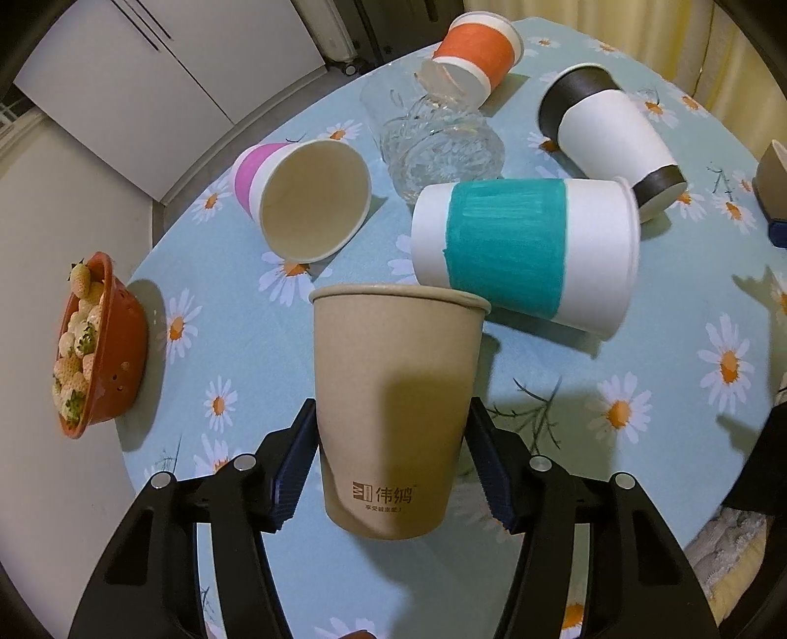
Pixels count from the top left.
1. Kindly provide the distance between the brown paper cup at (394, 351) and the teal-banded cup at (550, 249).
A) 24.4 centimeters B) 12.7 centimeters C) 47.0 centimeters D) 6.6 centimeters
D
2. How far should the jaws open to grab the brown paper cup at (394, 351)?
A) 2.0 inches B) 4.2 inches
A
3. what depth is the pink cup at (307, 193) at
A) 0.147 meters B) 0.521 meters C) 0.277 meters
A
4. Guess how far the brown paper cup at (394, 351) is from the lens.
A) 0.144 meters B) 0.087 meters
B
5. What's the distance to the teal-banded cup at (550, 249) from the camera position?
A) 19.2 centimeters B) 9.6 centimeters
B
